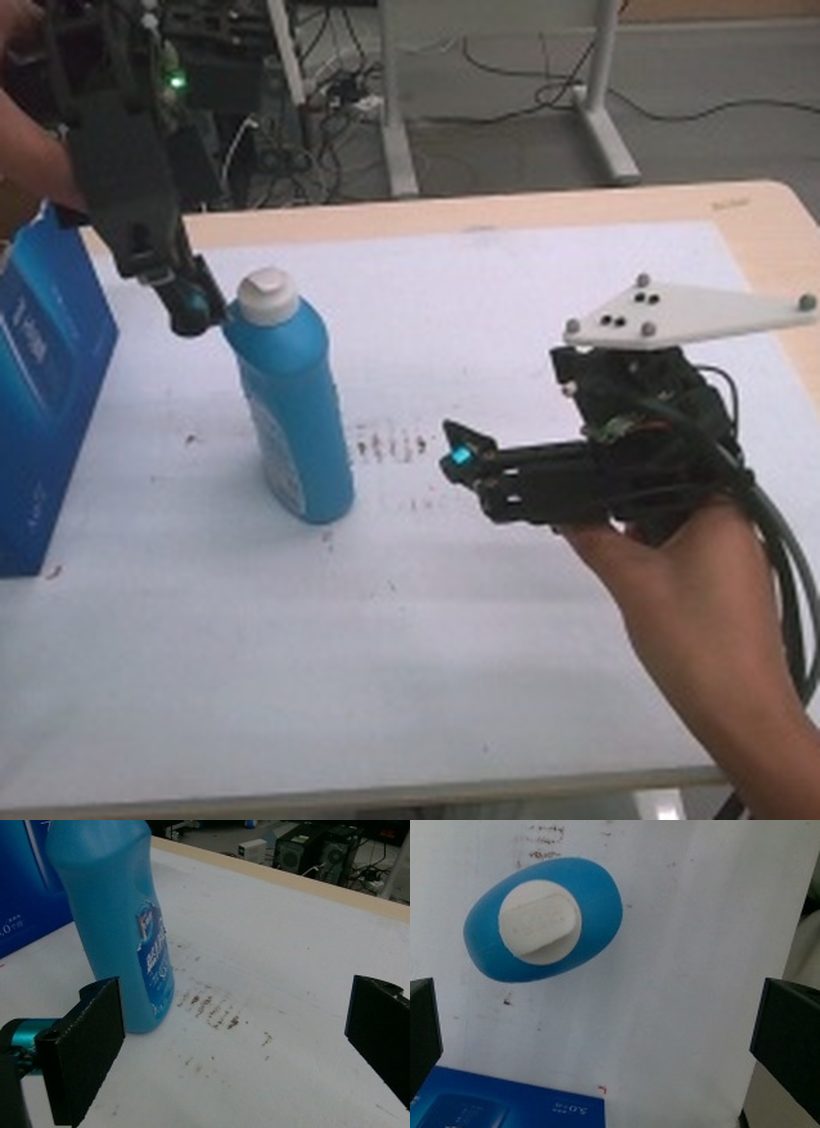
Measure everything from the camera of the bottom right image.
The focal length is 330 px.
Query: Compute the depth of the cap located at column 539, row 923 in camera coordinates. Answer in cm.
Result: approximately 11.9 centimetres
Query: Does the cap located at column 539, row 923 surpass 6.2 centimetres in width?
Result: no
